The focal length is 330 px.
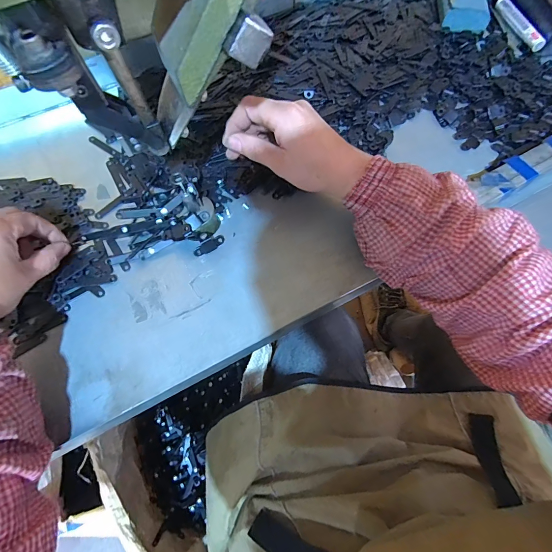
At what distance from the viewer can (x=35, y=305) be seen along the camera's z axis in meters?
0.33

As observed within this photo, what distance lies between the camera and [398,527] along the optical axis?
33.3 centimetres

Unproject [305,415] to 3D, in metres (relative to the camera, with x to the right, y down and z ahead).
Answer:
(0.039, 0.183, 0.425)

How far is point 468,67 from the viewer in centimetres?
40.5

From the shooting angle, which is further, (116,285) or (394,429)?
(394,429)

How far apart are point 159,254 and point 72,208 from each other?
11.9cm

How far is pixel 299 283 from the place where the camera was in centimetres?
33.2

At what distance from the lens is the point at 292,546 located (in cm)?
37.2

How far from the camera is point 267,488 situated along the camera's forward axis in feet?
1.40

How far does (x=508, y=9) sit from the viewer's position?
43.8cm

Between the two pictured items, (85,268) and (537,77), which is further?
(537,77)

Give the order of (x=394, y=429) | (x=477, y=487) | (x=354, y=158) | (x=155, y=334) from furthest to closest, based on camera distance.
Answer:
(x=394, y=429) > (x=477, y=487) > (x=155, y=334) > (x=354, y=158)

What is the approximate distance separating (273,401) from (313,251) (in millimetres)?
238

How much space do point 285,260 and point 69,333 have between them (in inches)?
8.75

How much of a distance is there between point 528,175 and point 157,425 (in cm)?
67.2

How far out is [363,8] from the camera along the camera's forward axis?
1.499 feet

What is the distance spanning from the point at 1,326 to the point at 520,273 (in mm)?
467

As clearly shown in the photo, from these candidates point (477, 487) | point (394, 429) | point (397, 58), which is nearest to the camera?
point (477, 487)

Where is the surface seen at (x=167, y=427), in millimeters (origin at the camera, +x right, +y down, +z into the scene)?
(-197, 277, 601)

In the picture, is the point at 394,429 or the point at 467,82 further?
the point at 394,429

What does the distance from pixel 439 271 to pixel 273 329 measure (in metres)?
0.16

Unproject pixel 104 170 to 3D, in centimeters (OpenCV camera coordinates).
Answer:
(-20.2, -12.4, 39.6)

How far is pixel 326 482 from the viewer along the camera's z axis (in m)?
0.40
